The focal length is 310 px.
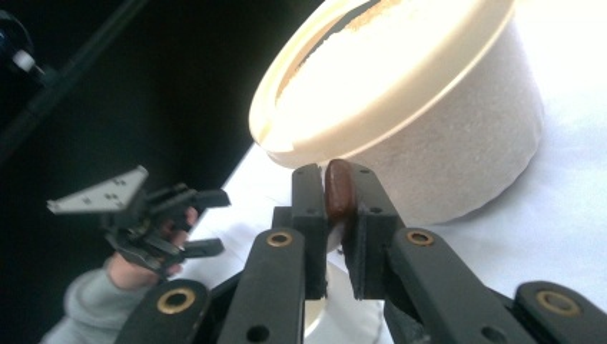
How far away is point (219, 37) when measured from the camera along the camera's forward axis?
1.274 meters

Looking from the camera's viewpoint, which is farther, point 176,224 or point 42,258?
point 42,258

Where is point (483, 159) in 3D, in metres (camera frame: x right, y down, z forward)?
(0.109, -0.007, 0.187)

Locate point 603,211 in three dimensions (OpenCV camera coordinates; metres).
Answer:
(0.179, 0.024, 0.185)

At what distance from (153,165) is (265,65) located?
0.645 meters

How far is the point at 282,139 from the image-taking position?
0.192 metres

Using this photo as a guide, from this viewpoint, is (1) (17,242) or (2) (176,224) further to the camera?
(1) (17,242)

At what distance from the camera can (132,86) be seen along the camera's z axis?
1.130m

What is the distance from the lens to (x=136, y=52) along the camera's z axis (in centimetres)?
111.3

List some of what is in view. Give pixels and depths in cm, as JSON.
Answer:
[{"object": "spoon handle", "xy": [340, 189], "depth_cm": 8.9}, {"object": "container", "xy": [430, 108], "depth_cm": 14.5}]

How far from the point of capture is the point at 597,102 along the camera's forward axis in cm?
22.1

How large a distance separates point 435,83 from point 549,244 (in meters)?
0.137

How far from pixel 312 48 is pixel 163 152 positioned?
43.73 inches

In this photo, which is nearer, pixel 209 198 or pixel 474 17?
pixel 474 17

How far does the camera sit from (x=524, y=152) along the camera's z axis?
0.202 m

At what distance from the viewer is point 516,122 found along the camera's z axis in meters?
0.185

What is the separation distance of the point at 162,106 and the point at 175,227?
3.095 ft

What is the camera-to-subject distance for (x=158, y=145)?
122.1 cm
